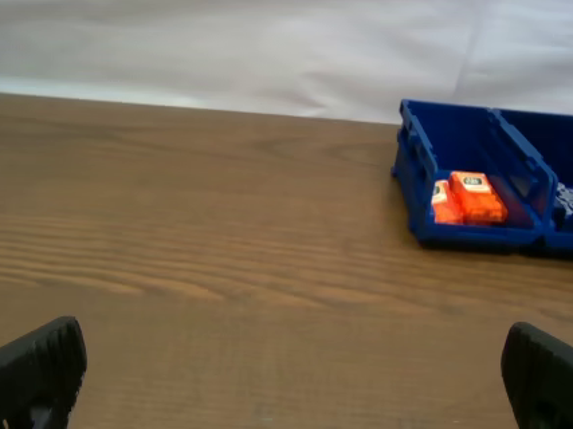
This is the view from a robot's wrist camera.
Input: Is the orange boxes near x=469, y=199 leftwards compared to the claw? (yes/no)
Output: No
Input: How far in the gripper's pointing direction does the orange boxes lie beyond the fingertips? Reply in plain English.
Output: Around 29.2 cm forward.
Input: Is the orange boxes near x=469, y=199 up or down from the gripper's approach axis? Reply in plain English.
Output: The gripper should go down.
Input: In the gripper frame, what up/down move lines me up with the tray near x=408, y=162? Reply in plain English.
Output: Go 9.8 cm down.
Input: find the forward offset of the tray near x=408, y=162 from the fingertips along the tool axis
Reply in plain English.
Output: The tray is 33.9 cm ahead.
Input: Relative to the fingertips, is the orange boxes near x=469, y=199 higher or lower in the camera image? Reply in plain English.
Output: The orange boxes near x=469, y=199 is higher in the camera image.
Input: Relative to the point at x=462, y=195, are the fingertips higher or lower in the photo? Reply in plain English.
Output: In the photo, the fingertips appear lower than the point at x=462, y=195.
